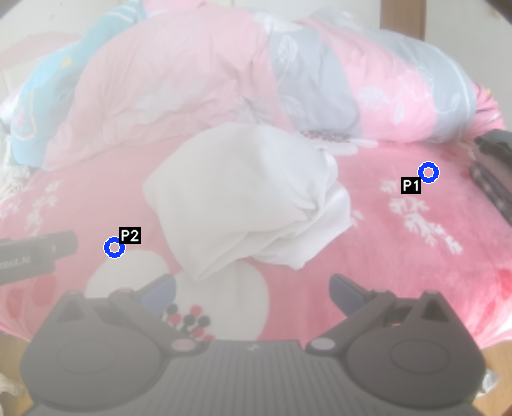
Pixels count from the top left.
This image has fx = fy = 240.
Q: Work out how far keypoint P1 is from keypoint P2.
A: Roughly 548 mm.
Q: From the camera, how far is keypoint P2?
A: Roughly 247 mm.
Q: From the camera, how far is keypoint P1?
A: Roughly 384 mm.
